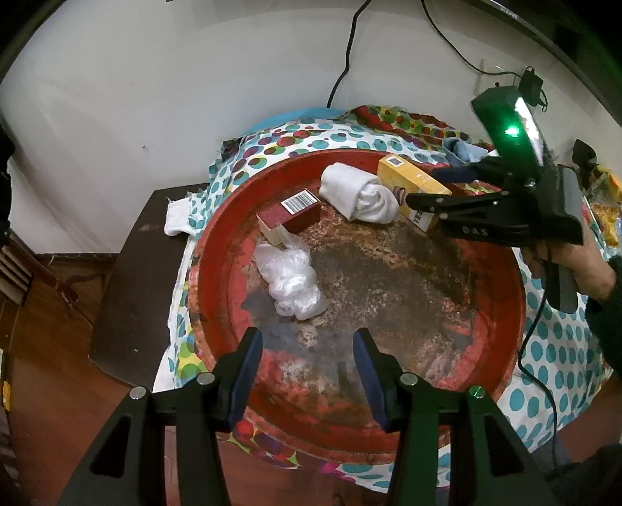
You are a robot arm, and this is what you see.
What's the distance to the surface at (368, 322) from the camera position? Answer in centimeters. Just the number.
20.2

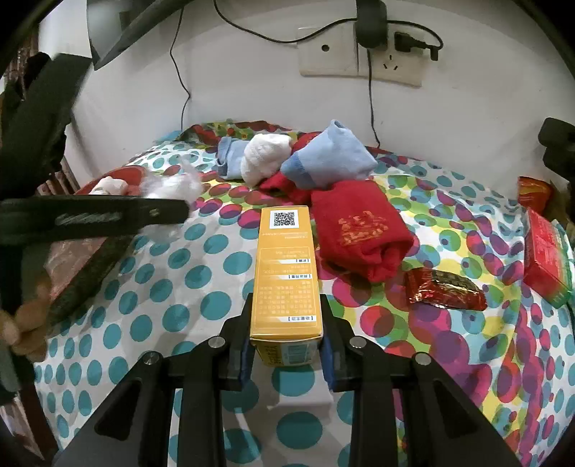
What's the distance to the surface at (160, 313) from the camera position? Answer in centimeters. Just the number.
15.0

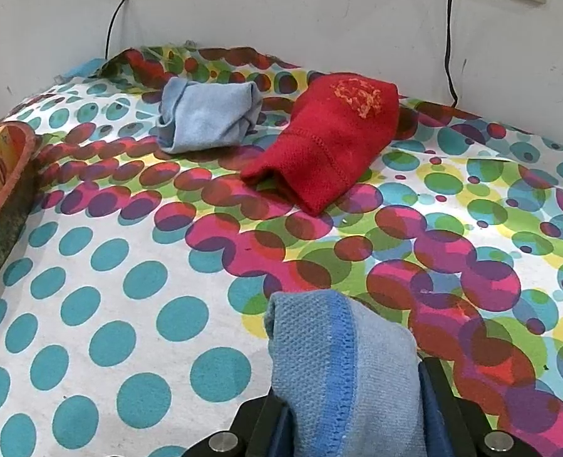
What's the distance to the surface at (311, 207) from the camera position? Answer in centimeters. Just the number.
20.6

